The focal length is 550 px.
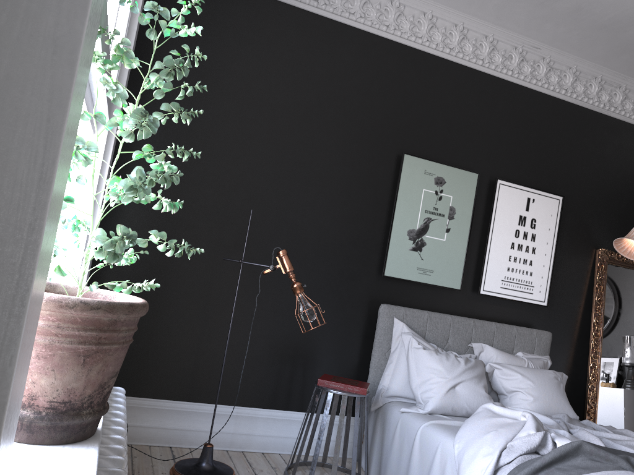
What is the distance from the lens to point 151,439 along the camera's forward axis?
3988 millimetres

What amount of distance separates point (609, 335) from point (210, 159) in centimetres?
416

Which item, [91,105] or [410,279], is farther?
[410,279]

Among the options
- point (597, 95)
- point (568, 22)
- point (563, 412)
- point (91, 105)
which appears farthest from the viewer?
point (597, 95)

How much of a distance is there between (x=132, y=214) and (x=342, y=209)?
165 cm

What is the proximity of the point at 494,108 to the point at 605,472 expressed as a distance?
3386mm

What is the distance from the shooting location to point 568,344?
533 centimetres

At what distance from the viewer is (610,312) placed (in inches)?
213

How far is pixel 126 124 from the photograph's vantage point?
126cm

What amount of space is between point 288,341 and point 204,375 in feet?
2.30

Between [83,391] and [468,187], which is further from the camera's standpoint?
[468,187]

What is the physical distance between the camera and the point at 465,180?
16.0 ft

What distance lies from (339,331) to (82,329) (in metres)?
3.43

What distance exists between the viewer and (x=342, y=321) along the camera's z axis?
4.54 meters

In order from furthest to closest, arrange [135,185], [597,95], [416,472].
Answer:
[597,95]
[416,472]
[135,185]

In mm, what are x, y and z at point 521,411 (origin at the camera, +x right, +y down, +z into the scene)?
(1287, 1030, 3462)

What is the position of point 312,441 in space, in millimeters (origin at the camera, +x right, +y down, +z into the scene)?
(-32, 1552, 4415)

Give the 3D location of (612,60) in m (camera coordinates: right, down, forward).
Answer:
(2.78, -1.77, 5.17)

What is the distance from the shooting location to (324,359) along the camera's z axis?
4483 mm

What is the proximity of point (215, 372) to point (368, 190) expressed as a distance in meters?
1.92

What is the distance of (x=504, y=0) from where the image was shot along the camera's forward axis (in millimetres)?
4491

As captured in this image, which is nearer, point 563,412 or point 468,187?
point 563,412

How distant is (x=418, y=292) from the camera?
477 cm
